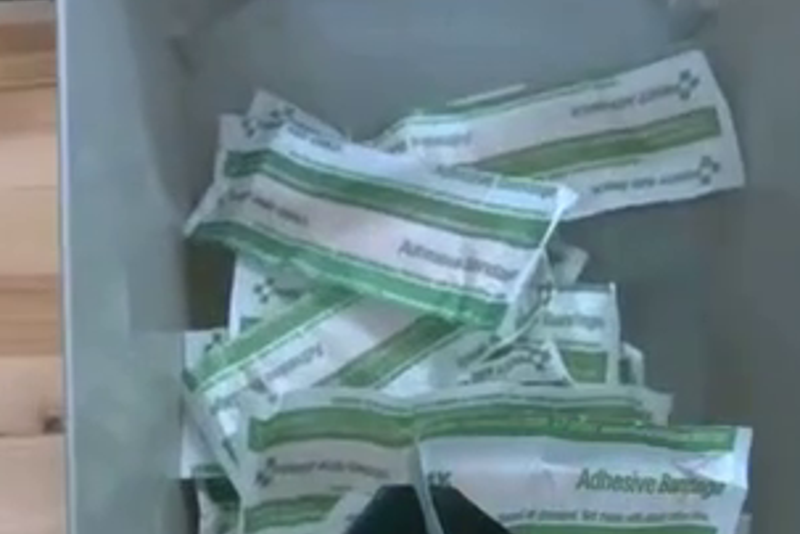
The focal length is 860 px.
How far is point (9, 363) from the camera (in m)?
0.215
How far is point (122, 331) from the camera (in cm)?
15.2
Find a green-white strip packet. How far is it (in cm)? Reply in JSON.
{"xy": [386, 226], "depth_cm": 18.9}
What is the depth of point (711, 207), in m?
0.194
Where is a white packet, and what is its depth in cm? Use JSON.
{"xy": [627, 133], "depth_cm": 18.9}
